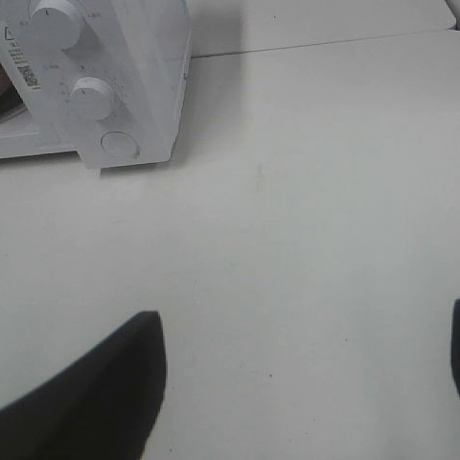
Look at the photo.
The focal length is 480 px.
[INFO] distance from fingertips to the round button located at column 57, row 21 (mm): 381
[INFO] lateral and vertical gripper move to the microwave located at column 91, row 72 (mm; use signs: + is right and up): -184, 35
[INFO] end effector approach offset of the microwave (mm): 360
